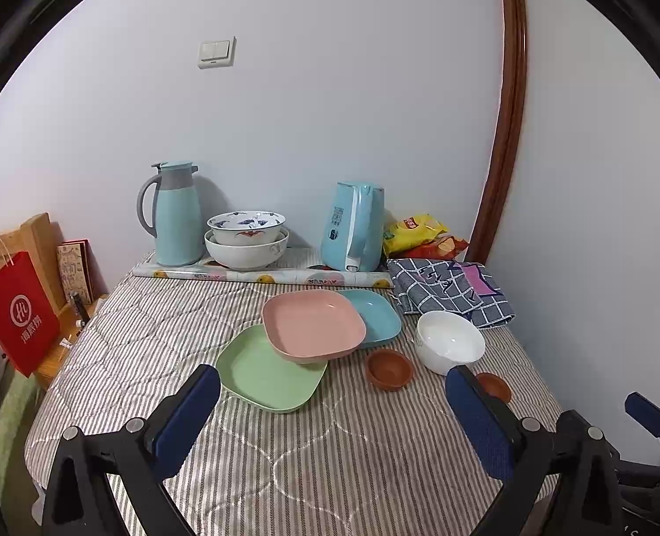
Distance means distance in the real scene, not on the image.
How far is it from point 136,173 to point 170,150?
12.4cm

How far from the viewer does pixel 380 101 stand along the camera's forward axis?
580 millimetres

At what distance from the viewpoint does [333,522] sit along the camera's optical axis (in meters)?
0.18

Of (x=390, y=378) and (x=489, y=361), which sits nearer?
(x=390, y=378)

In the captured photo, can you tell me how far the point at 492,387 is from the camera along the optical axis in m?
0.34

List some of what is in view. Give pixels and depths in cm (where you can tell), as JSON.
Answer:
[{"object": "red bag", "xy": [20, 314]}, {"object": "checked cloth", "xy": [448, 287], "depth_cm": 54.7}, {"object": "blue kettle", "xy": [353, 226], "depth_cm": 55.4}, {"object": "white bowl", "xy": [450, 341], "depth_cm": 42.1}, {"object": "blue thermos", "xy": [173, 212], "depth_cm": 51.7}, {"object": "blue plate", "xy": [375, 316], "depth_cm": 48.2}]

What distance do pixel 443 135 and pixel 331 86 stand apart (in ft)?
1.07

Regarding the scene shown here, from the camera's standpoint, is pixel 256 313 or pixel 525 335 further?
pixel 525 335

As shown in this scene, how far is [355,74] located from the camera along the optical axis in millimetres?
541

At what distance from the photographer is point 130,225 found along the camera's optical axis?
2.060 feet

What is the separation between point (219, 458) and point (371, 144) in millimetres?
704

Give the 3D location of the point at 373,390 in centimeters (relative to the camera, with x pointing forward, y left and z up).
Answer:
(35.2, -6.2, -17.3)

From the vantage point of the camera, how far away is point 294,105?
0.56 meters

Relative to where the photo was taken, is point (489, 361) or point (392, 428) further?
point (489, 361)

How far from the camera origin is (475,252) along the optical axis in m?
0.78

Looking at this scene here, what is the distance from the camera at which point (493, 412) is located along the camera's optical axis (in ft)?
0.22

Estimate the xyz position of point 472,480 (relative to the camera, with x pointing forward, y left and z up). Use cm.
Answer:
(22.1, -18.0, -26.1)

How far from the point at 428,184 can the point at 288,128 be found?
0.40m
